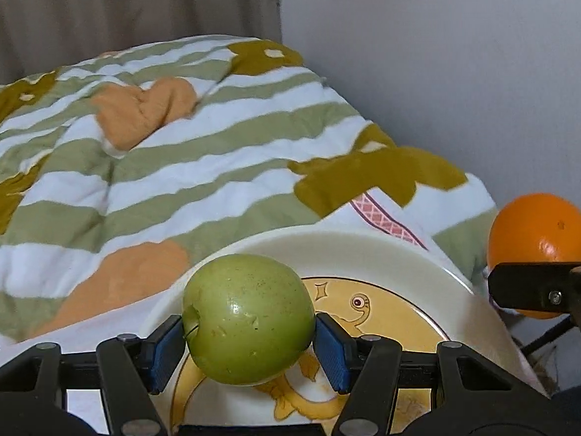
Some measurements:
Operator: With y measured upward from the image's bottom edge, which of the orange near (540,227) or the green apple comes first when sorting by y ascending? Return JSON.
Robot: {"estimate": "the green apple"}
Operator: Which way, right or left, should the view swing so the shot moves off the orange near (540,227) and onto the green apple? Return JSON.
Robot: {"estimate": "left"}
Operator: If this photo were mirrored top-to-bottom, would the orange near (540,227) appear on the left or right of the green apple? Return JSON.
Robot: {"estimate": "right"}
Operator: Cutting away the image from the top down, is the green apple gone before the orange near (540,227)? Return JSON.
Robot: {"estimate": "no"}
